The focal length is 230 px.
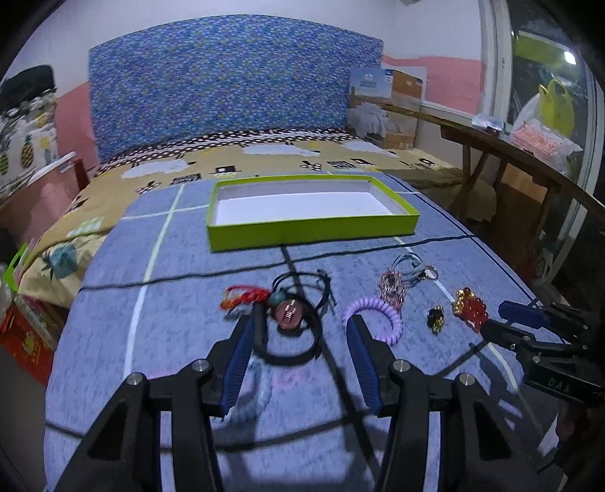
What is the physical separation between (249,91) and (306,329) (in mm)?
1433

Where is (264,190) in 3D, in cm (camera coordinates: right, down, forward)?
(-5.7, -11.6, 37.2)

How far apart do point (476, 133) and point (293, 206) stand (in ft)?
1.519

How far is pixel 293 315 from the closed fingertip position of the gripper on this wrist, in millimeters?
39

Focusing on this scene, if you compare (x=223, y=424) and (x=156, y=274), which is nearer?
(x=223, y=424)

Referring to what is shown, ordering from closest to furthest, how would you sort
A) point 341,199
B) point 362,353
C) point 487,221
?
point 362,353, point 341,199, point 487,221

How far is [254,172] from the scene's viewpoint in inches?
27.27

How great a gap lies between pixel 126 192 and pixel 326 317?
2.372 ft

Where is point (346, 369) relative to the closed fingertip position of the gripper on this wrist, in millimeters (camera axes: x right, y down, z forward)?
(34, 44, 21)

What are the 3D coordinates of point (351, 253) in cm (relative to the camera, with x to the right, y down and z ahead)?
(5.9, -0.8, 26.2)

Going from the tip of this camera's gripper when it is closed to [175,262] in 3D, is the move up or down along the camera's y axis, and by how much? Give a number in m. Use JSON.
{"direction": "up", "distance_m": 0.033}

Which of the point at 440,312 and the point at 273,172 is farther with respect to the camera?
the point at 273,172

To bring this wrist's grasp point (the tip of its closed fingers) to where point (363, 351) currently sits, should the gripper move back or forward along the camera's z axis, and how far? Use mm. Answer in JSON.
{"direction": "back", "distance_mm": 42}

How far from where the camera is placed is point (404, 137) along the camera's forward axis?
3.979ft

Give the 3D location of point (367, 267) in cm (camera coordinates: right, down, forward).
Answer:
(7.4, 0.8, 24.3)

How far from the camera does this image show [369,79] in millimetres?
1049

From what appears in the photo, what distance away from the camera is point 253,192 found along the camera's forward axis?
370 millimetres

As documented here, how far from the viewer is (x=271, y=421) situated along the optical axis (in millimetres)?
119

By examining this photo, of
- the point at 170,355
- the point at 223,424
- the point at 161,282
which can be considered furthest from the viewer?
the point at 161,282

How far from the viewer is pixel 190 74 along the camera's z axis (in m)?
0.893

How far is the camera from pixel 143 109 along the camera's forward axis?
2.949ft

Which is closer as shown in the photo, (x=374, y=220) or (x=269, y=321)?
(x=269, y=321)

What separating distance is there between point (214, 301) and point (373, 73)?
1.500m

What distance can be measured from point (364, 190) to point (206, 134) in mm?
1193

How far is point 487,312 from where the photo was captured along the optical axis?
0.192 meters

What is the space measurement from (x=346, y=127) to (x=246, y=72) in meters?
0.788

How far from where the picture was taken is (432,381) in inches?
2.74
